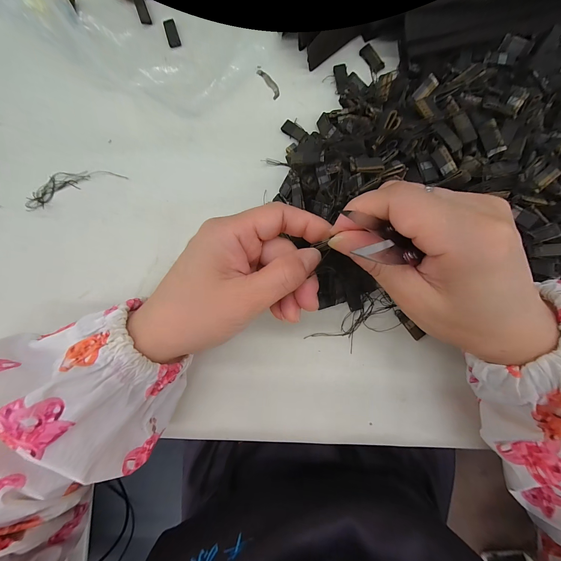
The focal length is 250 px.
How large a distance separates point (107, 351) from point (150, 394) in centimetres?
3.6

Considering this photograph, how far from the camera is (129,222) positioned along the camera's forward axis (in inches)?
8.23

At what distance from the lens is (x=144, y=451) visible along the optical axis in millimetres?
152

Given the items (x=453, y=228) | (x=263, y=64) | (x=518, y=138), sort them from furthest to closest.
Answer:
(x=263, y=64) → (x=518, y=138) → (x=453, y=228)

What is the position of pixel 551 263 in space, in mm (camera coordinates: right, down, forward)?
(194, -12, 176)

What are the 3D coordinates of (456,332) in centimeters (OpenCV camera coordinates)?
(8.4, 2.5, 11.8)

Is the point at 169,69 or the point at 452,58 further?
the point at 169,69

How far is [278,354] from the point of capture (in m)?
0.193

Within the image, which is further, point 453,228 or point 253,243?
point 253,243

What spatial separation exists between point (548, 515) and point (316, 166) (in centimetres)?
26.7

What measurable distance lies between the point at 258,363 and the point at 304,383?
0.039 meters

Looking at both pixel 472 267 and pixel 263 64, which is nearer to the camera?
pixel 472 267

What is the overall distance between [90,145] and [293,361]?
253 mm

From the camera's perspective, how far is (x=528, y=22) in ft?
0.645

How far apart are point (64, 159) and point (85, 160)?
0.068 ft

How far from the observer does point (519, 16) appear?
0.199 m

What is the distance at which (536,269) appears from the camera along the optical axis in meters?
0.177

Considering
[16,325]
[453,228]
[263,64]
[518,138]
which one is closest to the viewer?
[453,228]

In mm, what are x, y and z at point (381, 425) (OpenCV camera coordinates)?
(75, 108, 184)

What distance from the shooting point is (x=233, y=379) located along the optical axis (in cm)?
19.2

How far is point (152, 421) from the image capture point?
155 millimetres

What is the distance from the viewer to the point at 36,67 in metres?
0.217
